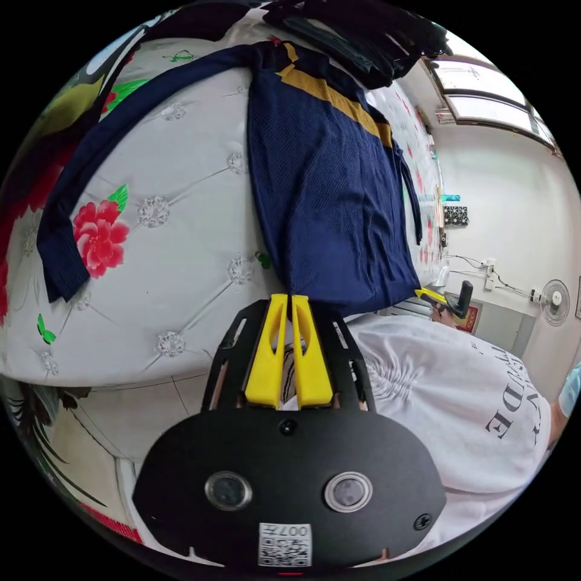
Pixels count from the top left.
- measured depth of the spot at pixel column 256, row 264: 18.5 centimeters
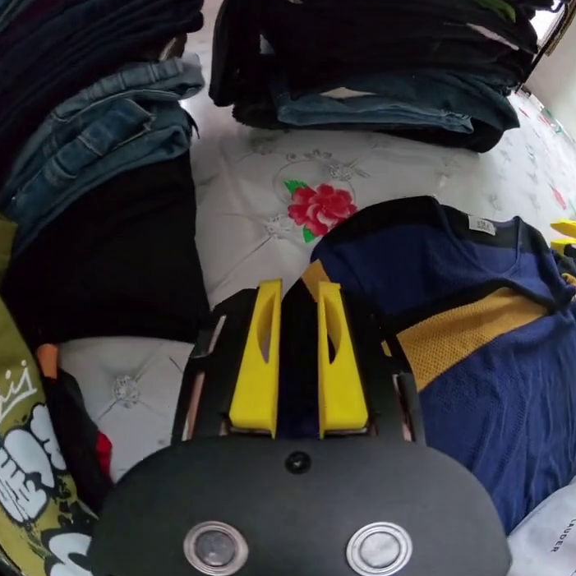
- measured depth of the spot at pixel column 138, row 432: 15.7 centimeters
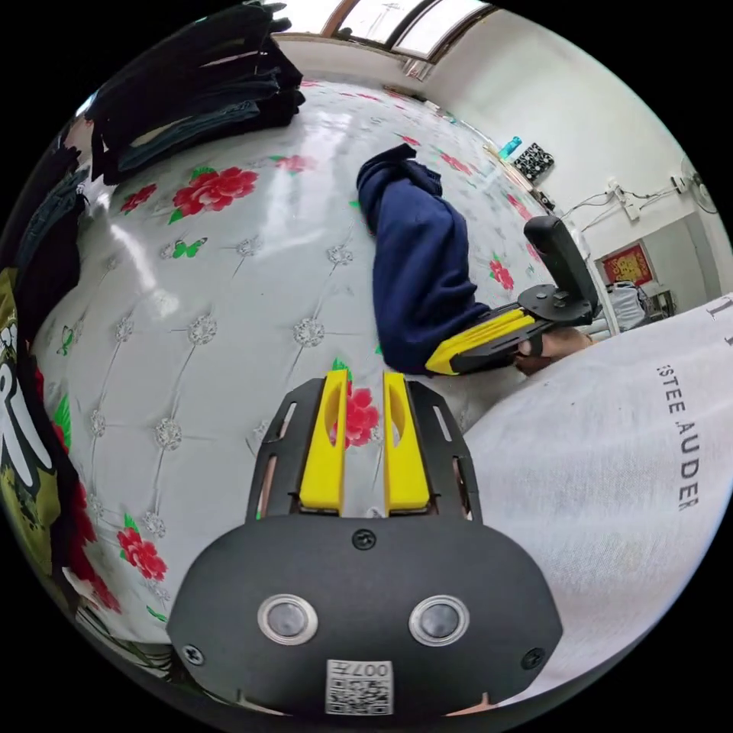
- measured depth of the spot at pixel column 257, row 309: 19.1 centimeters
